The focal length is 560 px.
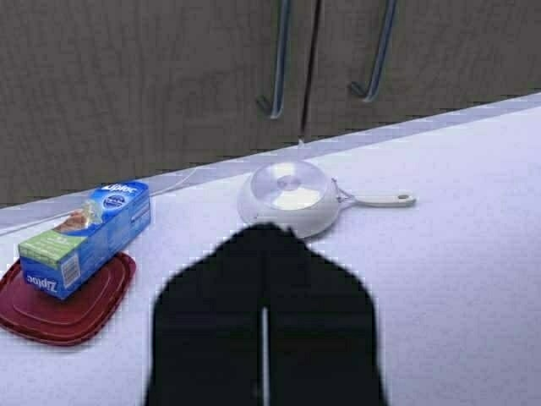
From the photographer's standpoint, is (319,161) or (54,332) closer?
(54,332)

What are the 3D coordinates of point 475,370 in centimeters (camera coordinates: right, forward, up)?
(23.7, 65.3, -17.8)

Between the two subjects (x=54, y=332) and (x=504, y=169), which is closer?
(x=54, y=332)

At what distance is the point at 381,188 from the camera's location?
0.876 meters

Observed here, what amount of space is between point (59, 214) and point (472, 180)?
24.89 inches

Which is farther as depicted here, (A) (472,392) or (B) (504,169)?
(B) (504,169)

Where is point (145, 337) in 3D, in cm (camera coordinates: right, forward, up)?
(-15.0, 66.7, -14.2)

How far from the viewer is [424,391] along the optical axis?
0.631 m

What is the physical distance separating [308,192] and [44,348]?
0.398 meters

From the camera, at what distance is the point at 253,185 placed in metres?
0.813

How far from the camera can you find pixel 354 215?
2.733ft

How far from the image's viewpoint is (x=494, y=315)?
27.97 inches

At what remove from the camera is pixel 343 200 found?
0.854 metres

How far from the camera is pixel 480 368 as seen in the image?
2.151 feet

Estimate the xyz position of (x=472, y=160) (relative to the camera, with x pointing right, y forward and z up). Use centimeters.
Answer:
(33.5, 94.0, 9.7)

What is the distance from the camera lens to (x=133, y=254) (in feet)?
2.499

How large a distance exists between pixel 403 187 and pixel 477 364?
31.6 cm

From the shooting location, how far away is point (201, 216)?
81.9 cm

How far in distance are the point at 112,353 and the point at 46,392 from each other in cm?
7.9

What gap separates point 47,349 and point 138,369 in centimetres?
11.1

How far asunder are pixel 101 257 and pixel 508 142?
2.323ft
